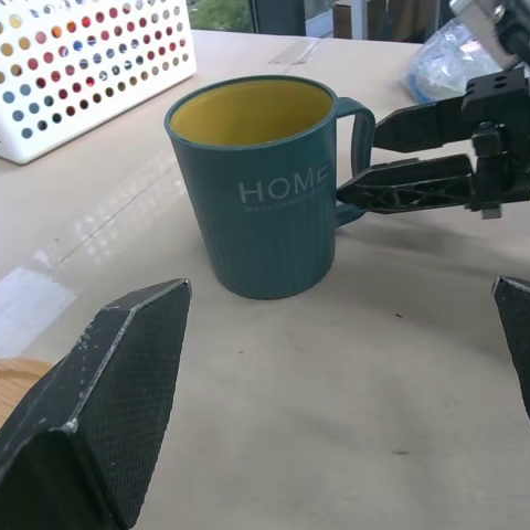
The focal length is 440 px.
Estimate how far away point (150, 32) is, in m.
0.437
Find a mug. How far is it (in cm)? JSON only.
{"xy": [264, 200], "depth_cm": 19.2}
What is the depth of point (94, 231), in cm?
29.7
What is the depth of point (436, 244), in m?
0.249
